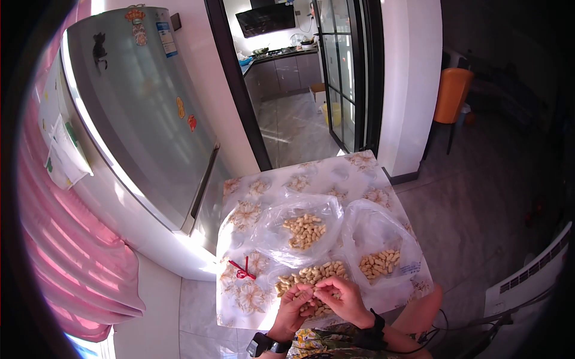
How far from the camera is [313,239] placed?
0.482m

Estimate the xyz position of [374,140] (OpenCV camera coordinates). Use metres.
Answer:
(0.491, -0.227, 1.089)

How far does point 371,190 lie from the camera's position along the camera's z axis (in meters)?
0.607

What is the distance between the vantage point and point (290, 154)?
5.768ft

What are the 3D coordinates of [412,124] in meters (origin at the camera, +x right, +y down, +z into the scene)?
(0.677, -0.302, 0.904)

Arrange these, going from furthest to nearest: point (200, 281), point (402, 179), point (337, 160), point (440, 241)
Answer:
point (402, 179) → point (200, 281) → point (440, 241) → point (337, 160)

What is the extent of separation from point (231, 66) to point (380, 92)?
2.537 feet

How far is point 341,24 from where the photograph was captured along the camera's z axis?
2.125 m

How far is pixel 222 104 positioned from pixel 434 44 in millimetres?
1171

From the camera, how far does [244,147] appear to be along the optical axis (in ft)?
3.314

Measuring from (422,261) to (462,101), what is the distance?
4.776ft

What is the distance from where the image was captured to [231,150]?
100.7cm

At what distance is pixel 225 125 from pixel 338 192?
26.56 inches

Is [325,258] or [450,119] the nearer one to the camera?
[325,258]

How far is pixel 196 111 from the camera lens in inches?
31.26

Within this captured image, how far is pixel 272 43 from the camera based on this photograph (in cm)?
238.2

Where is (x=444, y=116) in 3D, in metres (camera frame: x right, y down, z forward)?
(1.135, -0.459, 1.027)

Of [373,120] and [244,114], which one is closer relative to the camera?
[244,114]

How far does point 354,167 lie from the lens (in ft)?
2.298

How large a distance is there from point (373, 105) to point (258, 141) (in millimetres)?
692

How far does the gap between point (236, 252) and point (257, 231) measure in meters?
0.130

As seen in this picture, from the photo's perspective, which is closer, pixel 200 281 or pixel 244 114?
pixel 244 114

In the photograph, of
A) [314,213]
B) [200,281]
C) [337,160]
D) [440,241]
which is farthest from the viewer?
[200,281]
